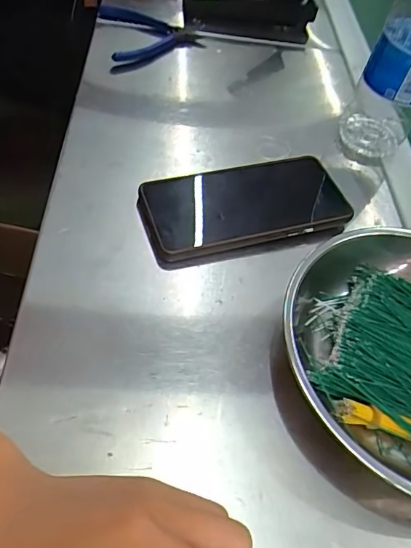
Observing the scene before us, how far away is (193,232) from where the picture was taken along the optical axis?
0.36m

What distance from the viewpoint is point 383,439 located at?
11.76 inches

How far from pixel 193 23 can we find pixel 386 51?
0.877ft

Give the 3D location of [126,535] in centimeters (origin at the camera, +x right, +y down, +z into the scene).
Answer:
(-3.0, 10.0, 18.5)

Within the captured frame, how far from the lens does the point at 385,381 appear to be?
11.88 inches

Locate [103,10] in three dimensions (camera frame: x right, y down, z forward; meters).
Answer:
(-0.121, -0.312, 0.561)

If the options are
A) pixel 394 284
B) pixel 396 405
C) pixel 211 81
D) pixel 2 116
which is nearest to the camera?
pixel 396 405

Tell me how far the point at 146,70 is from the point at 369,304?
1.163 feet

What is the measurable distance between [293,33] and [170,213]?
37.9 centimetres

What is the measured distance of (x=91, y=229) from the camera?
372mm

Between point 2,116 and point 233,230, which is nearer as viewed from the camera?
point 233,230

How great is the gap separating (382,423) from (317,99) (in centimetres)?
36.1

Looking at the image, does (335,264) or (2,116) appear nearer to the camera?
(335,264)

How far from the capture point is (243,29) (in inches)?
22.71

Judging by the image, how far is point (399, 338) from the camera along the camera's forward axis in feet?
1.04

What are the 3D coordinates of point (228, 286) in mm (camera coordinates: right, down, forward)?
(17, 9, 352)

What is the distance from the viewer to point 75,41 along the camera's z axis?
0.85 m

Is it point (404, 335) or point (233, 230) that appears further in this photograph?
point (233, 230)

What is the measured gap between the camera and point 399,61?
396 millimetres

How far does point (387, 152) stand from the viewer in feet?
1.53

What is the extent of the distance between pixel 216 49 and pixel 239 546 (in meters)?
0.52

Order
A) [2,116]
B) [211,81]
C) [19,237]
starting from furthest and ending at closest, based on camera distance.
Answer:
[2,116] > [19,237] > [211,81]

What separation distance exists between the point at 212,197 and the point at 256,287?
0.283 ft
